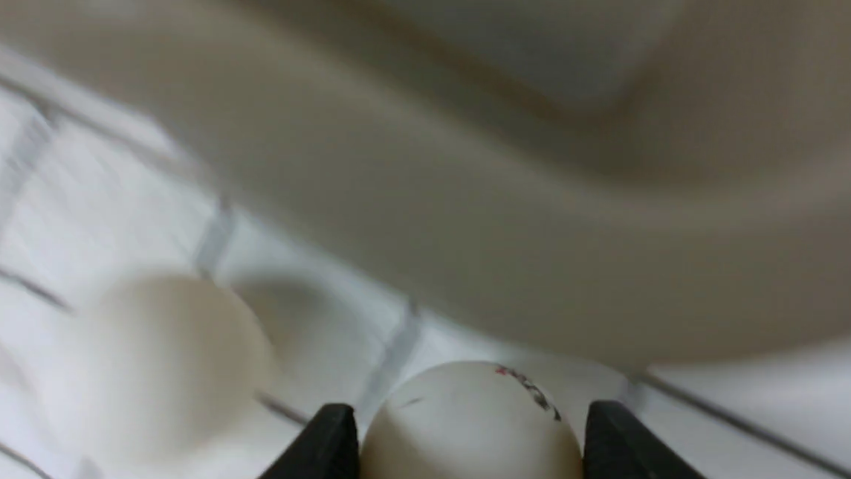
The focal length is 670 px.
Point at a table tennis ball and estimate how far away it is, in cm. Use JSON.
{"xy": [470, 456], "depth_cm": 10.3}
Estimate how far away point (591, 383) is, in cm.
13.8
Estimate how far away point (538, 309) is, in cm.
13.8
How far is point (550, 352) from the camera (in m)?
0.139
